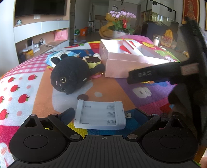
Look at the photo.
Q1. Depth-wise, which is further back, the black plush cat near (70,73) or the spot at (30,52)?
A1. spot at (30,52)

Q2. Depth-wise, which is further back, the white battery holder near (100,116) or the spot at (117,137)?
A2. white battery holder near (100,116)

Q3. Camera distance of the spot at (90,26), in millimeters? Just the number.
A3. 4679

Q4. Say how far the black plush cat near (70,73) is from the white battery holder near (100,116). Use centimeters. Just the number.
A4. 8.6

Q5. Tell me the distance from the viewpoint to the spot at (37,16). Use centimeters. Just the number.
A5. 95.7

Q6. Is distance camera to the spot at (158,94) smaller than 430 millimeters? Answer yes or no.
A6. Yes

